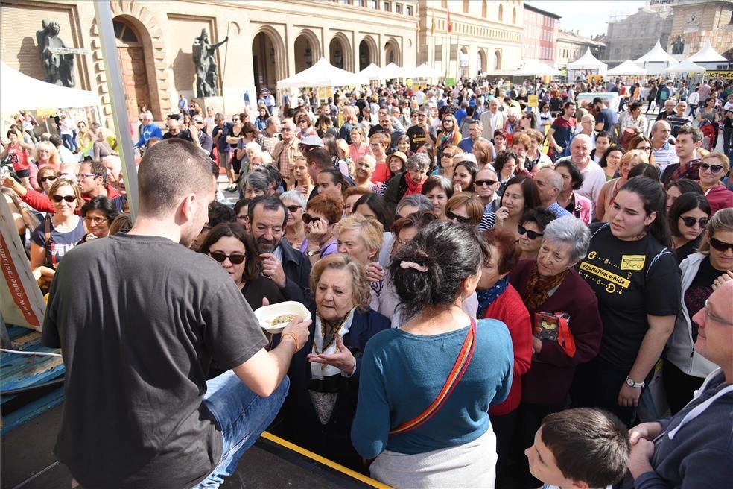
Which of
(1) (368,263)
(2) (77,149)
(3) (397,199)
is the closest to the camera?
(1) (368,263)

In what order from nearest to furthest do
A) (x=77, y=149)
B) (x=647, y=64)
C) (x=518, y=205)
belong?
(x=518, y=205) → (x=77, y=149) → (x=647, y=64)

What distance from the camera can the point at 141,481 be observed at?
1421mm

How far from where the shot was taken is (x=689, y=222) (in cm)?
339

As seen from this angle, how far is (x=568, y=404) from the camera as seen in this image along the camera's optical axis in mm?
3500

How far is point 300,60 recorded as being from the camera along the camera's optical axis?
1462 inches

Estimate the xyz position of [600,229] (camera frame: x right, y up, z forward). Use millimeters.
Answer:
(1636, 102, 3117)

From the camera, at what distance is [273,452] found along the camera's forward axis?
6.61ft

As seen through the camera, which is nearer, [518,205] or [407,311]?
[407,311]

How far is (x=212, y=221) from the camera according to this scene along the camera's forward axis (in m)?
3.83

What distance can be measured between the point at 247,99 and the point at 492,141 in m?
19.5

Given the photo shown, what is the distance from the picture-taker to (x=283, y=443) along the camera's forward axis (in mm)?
2068

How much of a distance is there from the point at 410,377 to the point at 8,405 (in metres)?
2.11

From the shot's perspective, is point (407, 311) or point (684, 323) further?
point (684, 323)

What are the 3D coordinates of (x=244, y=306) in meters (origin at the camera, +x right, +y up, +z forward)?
(-0.39, -0.20, 1.43)

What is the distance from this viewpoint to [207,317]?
4.42ft

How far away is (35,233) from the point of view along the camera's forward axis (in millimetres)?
4023

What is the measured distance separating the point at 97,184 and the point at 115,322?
483 cm

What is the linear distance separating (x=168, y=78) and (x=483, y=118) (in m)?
18.8

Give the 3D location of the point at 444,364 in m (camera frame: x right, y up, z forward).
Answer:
(0.28, -0.44, 1.63)

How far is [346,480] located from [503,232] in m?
1.62

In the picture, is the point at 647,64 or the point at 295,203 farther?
the point at 647,64

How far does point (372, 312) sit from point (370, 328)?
11cm
